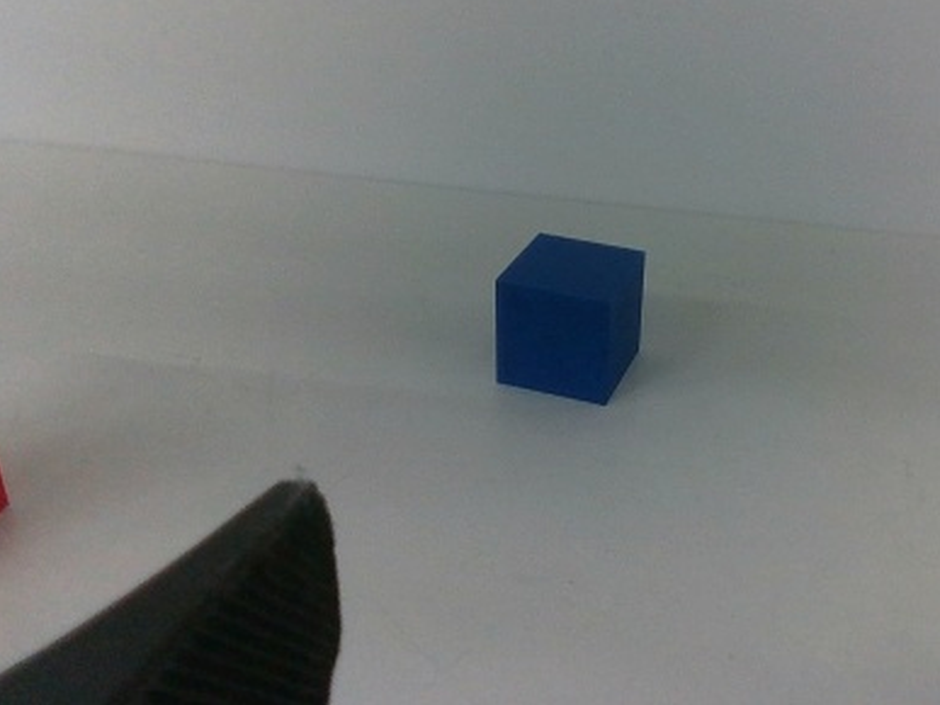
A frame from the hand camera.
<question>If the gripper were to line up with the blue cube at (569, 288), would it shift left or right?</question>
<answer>left</answer>
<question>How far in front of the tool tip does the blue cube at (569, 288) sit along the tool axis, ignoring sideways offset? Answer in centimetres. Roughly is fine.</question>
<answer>around 32 centimetres</answer>
